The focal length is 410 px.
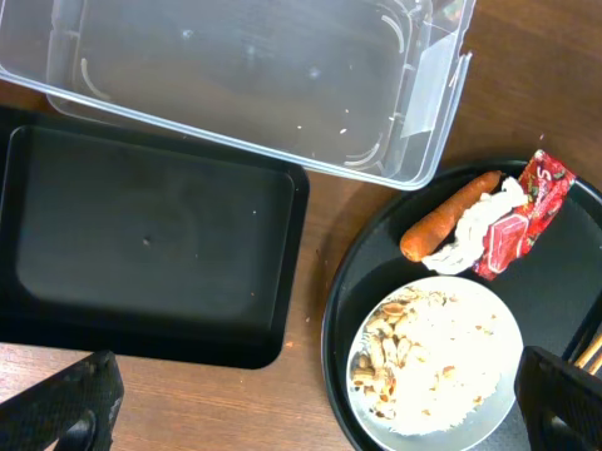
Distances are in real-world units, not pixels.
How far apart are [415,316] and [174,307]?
0.231 meters

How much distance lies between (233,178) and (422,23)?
0.235 metres

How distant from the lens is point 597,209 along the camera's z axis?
1.345ft

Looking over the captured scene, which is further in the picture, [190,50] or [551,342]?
[551,342]

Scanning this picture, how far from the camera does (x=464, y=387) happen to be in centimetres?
41.2

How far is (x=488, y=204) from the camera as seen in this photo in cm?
37.6

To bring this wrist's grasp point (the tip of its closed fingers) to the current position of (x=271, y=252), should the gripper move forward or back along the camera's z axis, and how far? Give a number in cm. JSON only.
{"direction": "forward", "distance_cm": 29.6}

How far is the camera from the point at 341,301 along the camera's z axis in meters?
0.397

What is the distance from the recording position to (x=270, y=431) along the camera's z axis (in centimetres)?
40.3

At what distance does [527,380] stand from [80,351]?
367mm

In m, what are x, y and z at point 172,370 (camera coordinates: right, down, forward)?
(-0.120, 0.136, 0.389)

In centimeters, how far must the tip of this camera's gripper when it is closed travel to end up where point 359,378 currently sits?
32.5

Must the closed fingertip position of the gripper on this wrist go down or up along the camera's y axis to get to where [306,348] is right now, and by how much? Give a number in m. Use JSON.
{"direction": "down", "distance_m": 0.088}

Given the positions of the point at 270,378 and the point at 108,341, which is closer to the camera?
the point at 108,341

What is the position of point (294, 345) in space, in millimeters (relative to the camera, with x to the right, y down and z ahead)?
(-6, 117, 400)

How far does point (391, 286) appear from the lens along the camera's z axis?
40.4 cm

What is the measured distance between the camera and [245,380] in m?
0.397

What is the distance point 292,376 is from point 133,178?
24.0 cm

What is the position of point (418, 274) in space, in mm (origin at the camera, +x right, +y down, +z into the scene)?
(119, 50, 407)

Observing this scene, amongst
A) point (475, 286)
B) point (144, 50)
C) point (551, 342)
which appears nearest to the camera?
point (144, 50)

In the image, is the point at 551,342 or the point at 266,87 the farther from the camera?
the point at 551,342

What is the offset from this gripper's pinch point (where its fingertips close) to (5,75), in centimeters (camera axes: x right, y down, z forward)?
(-19.7, -13.2, 18.0)

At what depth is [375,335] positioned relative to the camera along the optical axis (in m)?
0.392

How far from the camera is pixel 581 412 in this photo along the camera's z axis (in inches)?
2.77

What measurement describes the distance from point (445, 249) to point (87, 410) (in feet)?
1.150

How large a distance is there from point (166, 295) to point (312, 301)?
13.8 centimetres

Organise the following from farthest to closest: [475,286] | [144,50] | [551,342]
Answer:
1. [551,342]
2. [475,286]
3. [144,50]
